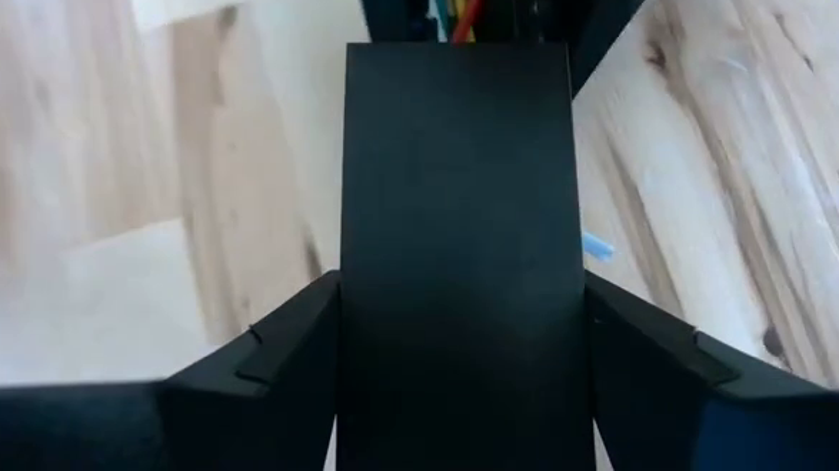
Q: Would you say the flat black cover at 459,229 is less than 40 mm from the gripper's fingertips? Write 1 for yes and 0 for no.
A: 1
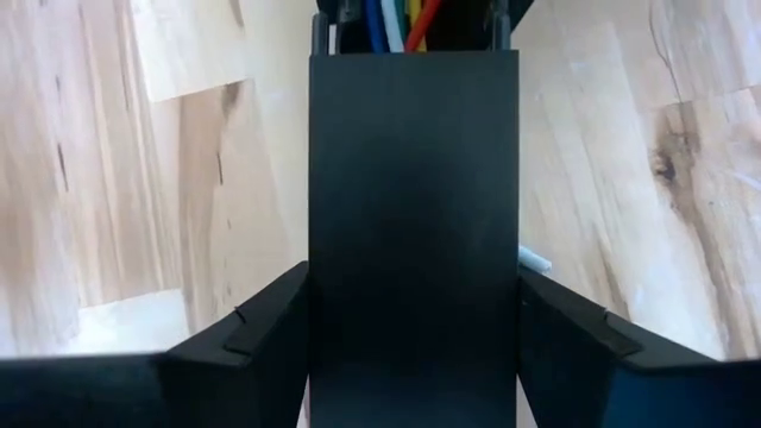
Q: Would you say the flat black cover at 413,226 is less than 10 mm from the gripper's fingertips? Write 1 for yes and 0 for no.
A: 0
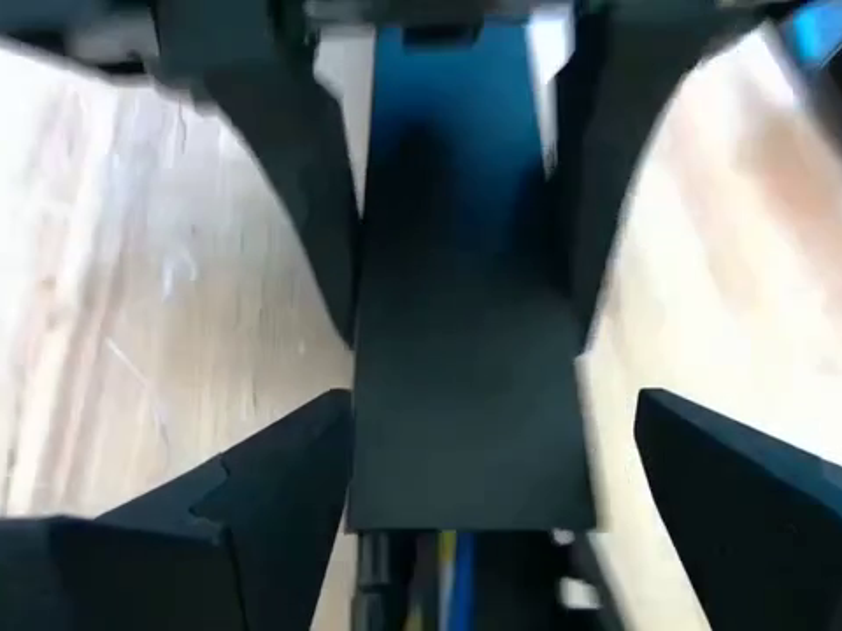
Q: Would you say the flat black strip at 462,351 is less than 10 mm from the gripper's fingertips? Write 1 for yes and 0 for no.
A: 0
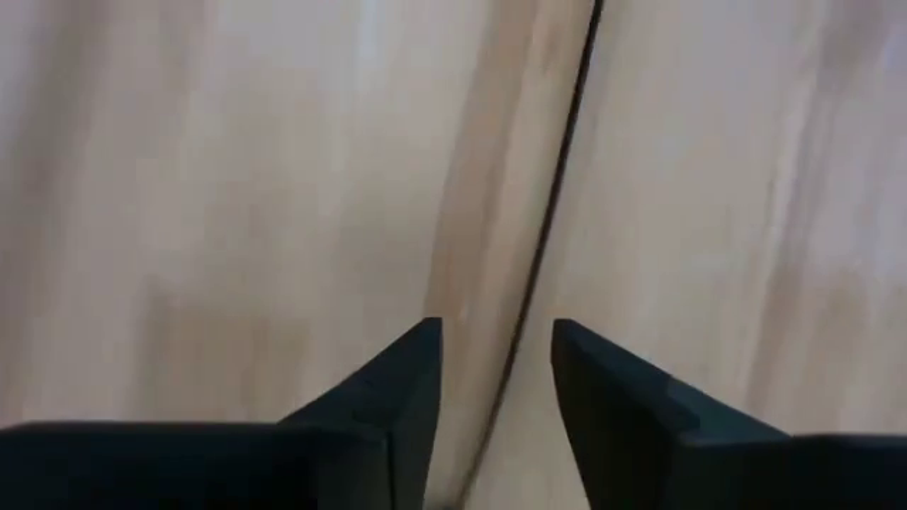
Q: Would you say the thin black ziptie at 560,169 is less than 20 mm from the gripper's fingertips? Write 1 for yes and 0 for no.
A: 0
